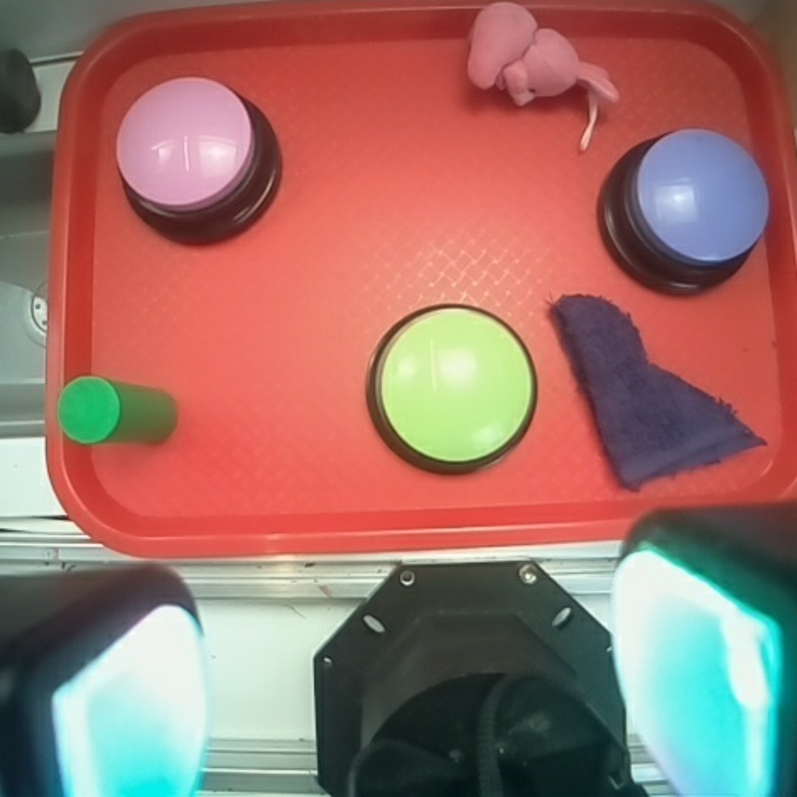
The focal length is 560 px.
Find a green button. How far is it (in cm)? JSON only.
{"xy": [455, 385], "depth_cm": 26.0}
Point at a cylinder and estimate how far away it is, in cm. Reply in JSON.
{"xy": [112, 411], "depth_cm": 22.8}
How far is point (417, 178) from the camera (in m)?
0.304
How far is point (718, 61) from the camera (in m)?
0.310
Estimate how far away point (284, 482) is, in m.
0.287
